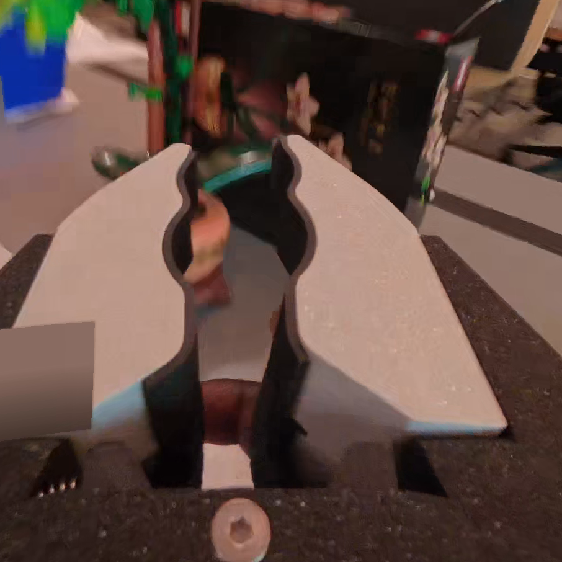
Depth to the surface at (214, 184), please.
32.4 centimetres
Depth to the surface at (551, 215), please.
56.2 centimetres
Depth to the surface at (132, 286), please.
8.2 centimetres
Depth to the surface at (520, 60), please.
36.8 centimetres
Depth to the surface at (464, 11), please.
37.1 centimetres
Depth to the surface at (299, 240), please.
9.5 centimetres
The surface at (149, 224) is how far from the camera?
9.4 centimetres
